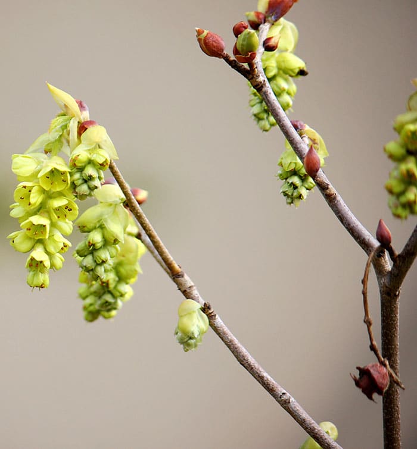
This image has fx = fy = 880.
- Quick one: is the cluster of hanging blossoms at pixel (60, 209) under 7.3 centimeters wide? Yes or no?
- yes
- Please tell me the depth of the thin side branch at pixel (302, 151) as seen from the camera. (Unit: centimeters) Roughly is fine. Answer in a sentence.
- Measured from the camera, the thin side branch at pixel (302, 151) is 23 centimeters away.
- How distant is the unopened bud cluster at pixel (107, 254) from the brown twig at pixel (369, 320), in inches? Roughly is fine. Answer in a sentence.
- A straight line from the brown twig at pixel (369, 320) to the unopened bud cluster at pixel (107, 254) would be 3 inches long.
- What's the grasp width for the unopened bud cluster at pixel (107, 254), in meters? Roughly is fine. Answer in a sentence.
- The unopened bud cluster at pixel (107, 254) is approximately 0.02 meters in width.
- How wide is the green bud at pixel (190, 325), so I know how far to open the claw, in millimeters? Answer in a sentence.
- The real-world width of the green bud at pixel (190, 325) is close to 8 millimeters.
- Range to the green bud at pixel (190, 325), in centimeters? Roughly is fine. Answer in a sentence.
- Looking through the camera, the green bud at pixel (190, 325) is about 23 centimeters away.
